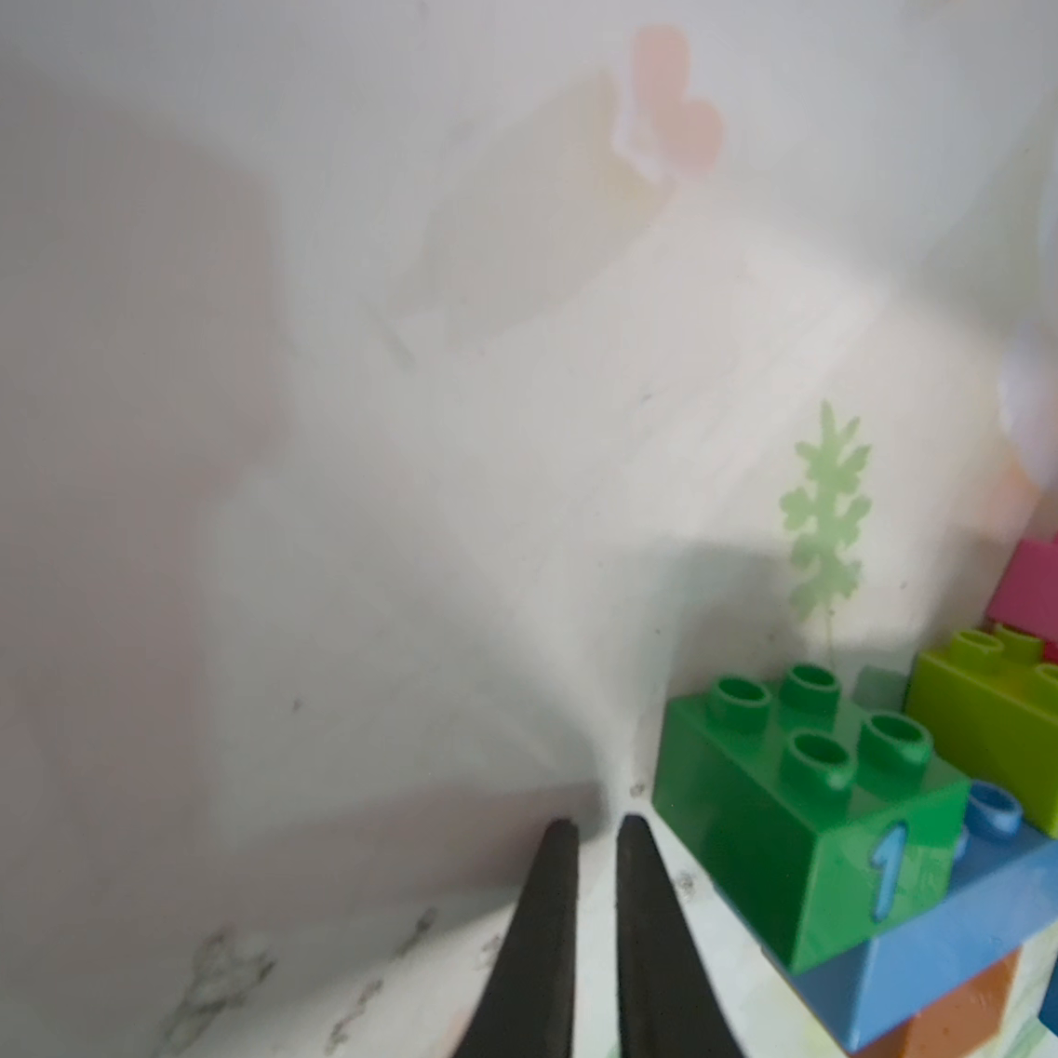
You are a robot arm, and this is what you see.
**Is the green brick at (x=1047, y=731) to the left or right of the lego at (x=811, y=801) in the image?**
right

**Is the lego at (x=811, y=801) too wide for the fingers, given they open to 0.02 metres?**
yes

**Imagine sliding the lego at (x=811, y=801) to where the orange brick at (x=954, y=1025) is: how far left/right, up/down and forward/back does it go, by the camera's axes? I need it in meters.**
right 0.034 metres, down 0.049 metres, forward 0.028 metres

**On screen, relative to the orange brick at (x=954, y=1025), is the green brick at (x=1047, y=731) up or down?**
up

